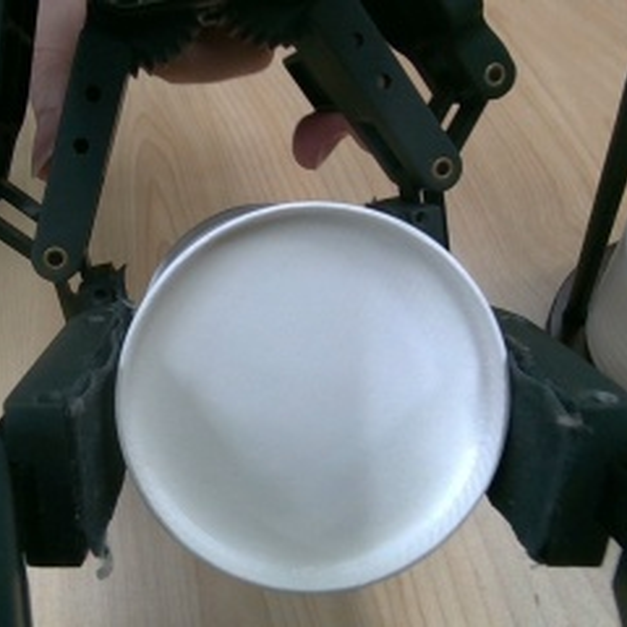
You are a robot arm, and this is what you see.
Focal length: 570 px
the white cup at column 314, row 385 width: 6 cm.
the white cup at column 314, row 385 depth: 8 cm.
